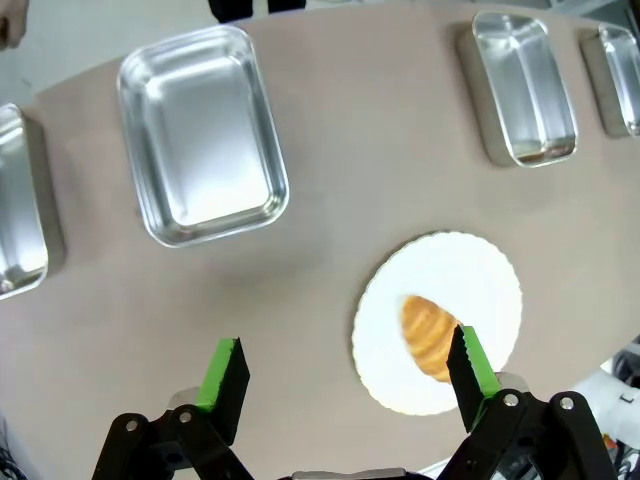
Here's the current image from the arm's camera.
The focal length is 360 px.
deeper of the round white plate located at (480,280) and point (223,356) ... The round white plate located at (480,280)
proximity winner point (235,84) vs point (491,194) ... Point (235,84)
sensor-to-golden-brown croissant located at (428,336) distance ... 37 cm
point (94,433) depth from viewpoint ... 35 cm
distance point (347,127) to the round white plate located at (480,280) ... 23 cm
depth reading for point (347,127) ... 36 cm
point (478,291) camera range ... 40 cm
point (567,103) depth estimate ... 35 cm
